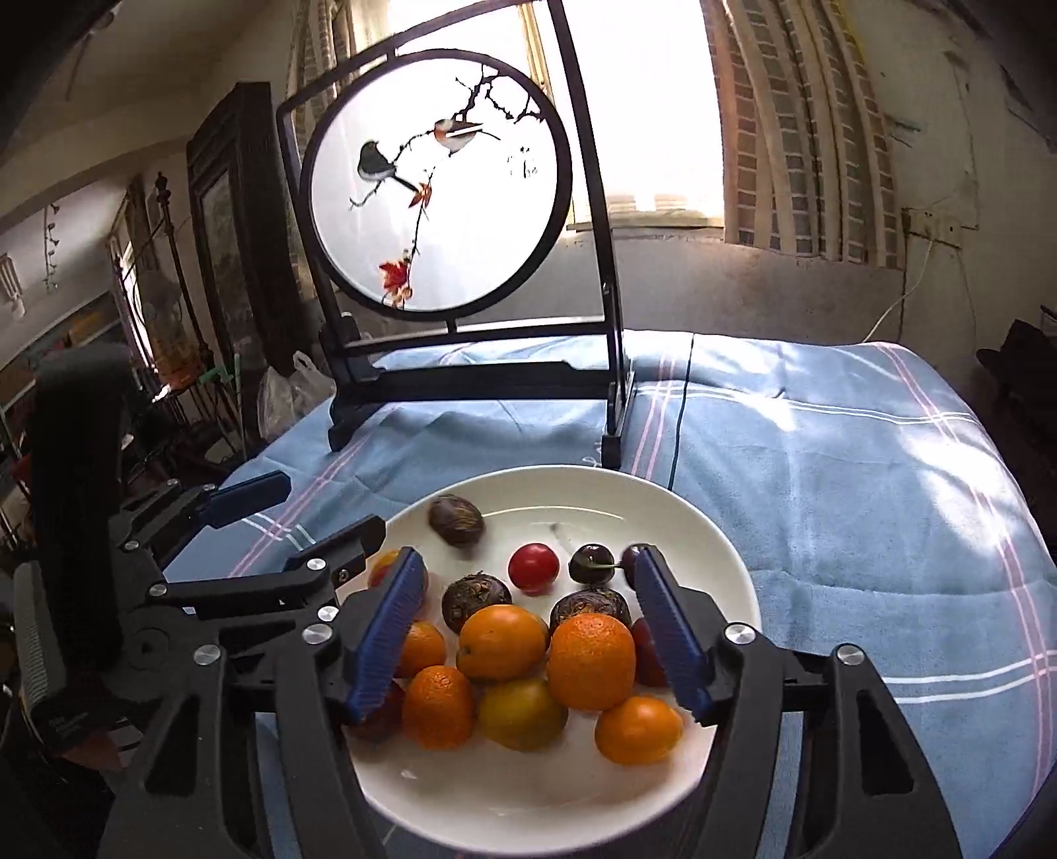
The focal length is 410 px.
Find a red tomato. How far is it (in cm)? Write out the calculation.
Location: (534, 565)
Edge pixels: (518, 588), (548, 547)
Size in the image = sqrt((548 - 518)^2 + (588 - 547)^2) = 51 px
True size: about 3.1 cm
Depth = focal length * true size / size in the image = 410 * 3.1 / 51 = 24.9 cm
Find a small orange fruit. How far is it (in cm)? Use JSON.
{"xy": [438, 699], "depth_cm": 15.5}
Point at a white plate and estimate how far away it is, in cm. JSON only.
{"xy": [482, 797], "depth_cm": 14.0}
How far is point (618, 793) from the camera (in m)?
0.131
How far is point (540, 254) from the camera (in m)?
0.345
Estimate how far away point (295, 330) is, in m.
1.356
